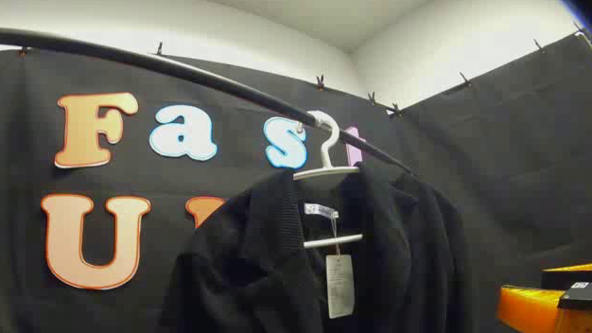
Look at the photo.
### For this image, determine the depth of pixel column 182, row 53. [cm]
119.6 cm

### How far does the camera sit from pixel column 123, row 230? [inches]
29.8 in

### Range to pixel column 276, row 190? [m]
0.369 m

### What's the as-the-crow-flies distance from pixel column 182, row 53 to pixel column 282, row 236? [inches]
46.4 in

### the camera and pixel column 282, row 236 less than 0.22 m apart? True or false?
false

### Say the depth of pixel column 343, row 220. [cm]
41.7 cm

